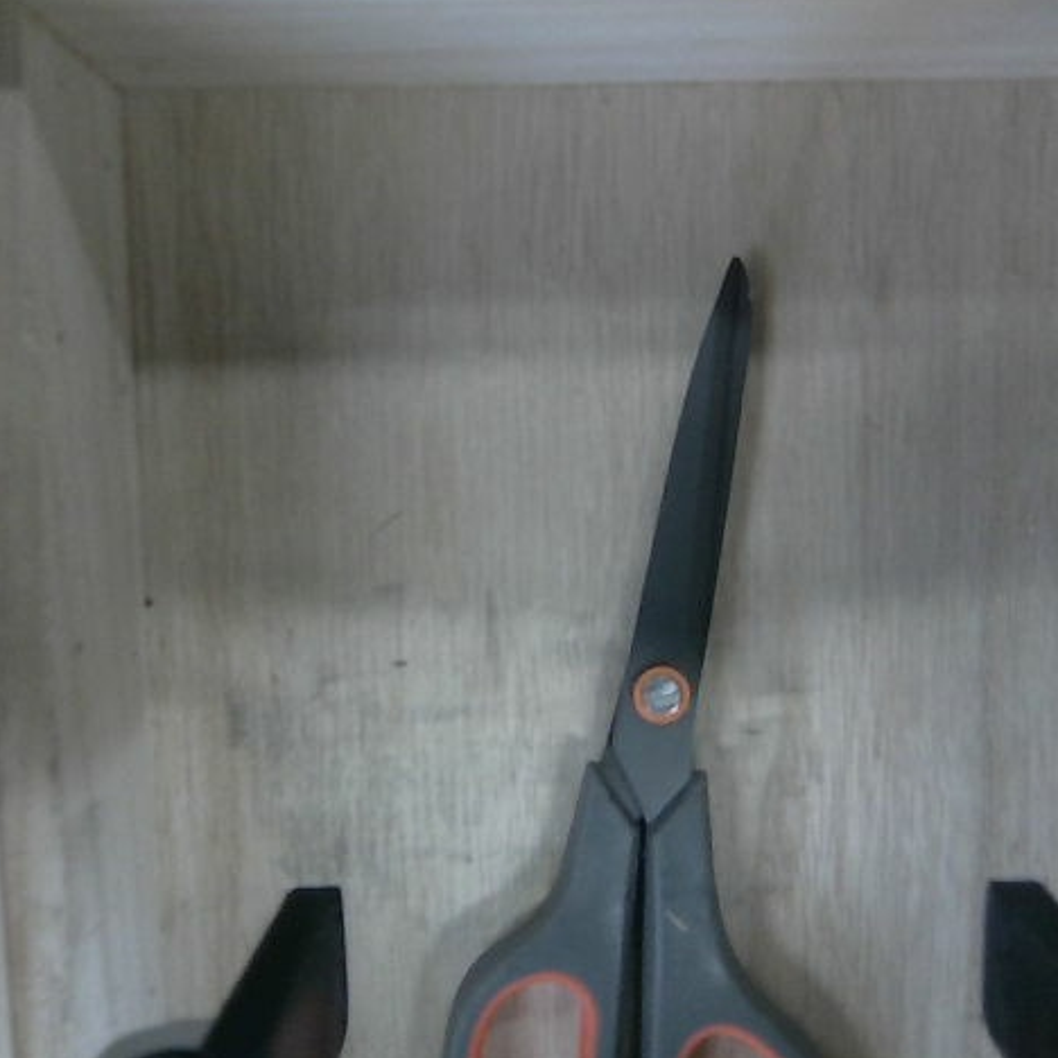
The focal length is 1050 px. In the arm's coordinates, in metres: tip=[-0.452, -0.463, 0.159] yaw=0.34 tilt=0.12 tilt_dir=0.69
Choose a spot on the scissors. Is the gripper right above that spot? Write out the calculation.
Scissors: at (627, 934)
Spot straight below the gripper: (621, 830)
Error right in the picture ~ 0.002 m
Error up in the picture ~ -0.020 m
Picture right, in the arm's axes = (cos(yaw), sin(yaw)) = (cos(0.34), sin(0.34)) = (0.943, 0.333)
Picture up, in the arm's axes = (-sin(yaw), cos(yaw)) = (-0.333, 0.943)
Move = error right * picture right + error up * picture up = 0.002 * (0.943, 0.333) + (-0.020) * (-0.333, 0.943) = (0.009, -0.018) m
Target = tip + move = (-0.452, -0.463) + (0.009, -0.018) = (-0.443, -0.481) m
Length of the move = sqrt(0.009**2 + (-0.018)**2) = 0.02012 m
Lined up (within 0.02 m)? 0.02012 >= 0.02, so no
